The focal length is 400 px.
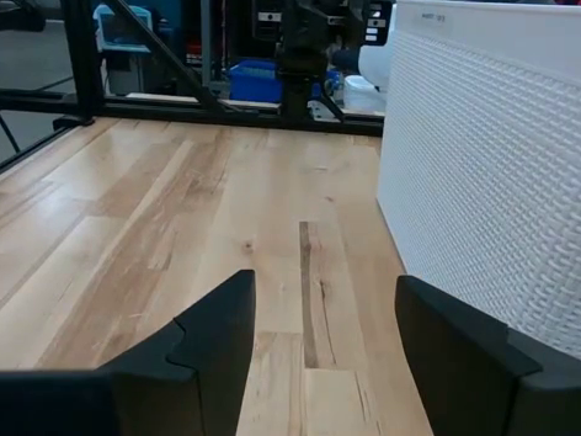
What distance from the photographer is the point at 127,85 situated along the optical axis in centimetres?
272.7

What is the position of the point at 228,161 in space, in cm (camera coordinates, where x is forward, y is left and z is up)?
(56.9, 8.8, 7.9)

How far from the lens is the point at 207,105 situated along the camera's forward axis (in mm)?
717

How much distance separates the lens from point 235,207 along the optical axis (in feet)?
1.490

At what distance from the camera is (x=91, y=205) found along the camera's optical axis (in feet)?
1.426

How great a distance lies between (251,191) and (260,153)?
13.0 centimetres

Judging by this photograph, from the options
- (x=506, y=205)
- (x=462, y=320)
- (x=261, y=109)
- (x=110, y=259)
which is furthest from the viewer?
(x=261, y=109)

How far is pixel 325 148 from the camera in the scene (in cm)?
65.0

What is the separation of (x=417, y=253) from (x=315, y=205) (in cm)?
16.5

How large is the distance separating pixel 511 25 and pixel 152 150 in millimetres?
502

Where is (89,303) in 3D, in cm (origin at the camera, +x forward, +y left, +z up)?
(30.3, 15.4, -6.5)

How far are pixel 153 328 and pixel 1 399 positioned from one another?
0.268 meters

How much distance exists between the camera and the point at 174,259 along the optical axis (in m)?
0.361

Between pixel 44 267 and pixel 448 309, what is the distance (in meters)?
0.350

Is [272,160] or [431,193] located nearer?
[431,193]

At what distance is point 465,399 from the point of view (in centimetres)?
7.2

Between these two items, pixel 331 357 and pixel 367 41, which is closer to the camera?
pixel 331 357

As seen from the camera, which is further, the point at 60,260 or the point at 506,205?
the point at 60,260

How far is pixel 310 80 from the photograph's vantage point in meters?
0.690

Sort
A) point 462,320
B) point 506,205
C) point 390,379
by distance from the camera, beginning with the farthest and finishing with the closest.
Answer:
point 390,379, point 506,205, point 462,320

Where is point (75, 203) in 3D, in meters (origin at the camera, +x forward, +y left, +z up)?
(0.435, 0.235, 0.015)

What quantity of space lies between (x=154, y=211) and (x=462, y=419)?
1.330 feet

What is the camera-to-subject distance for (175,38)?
97.67 inches
